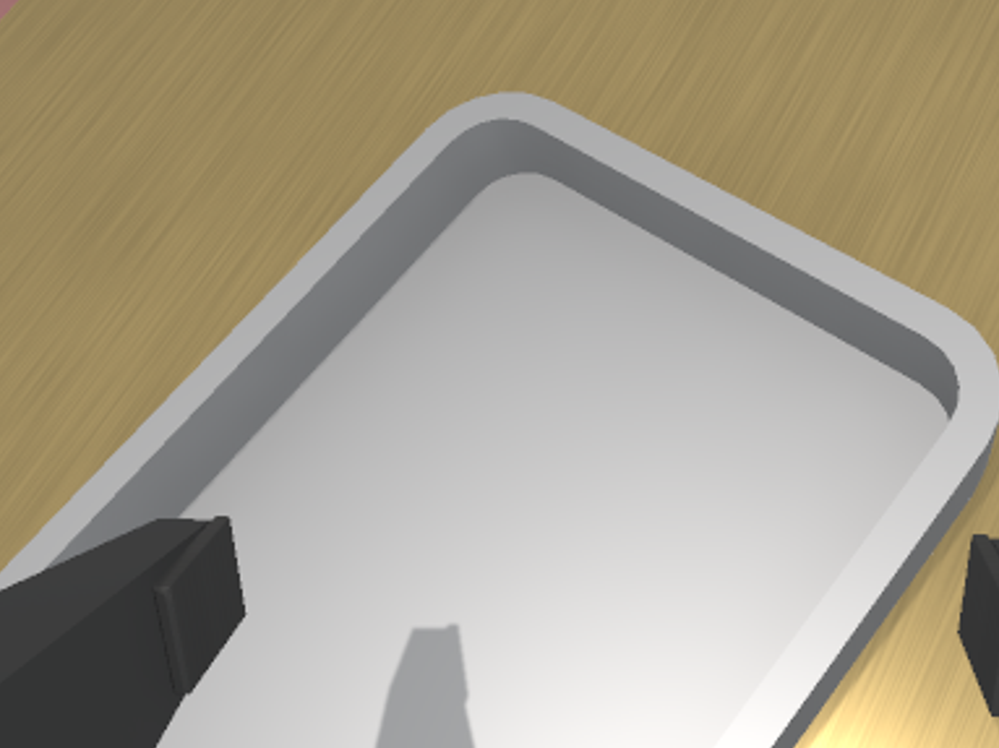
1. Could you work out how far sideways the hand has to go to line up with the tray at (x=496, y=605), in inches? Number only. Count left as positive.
+0.9
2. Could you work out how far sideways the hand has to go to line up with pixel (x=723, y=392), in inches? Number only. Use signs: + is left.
-0.7
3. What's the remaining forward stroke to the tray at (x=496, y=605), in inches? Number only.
1.7
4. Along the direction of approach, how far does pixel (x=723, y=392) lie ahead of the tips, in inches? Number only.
2.7
